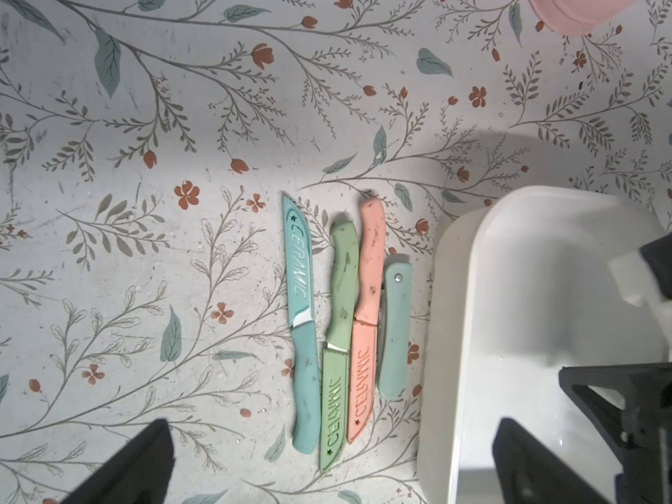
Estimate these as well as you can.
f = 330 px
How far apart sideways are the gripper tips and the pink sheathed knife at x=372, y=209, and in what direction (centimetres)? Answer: That's 3.0 cm right.
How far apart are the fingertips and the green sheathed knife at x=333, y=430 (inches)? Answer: Around 6.6 in, I'd say.
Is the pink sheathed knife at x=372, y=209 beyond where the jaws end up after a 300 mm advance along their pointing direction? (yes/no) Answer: no
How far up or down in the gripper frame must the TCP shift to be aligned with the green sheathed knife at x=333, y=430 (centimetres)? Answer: Shift 13.5 cm down.
